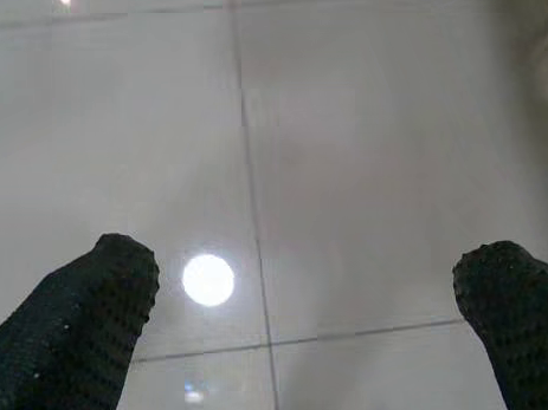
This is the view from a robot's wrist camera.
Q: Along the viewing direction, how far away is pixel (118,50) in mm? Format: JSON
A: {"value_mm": 832}
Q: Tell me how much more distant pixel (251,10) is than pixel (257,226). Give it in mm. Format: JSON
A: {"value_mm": 129}
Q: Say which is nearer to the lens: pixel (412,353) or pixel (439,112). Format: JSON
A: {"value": "pixel (412,353)"}
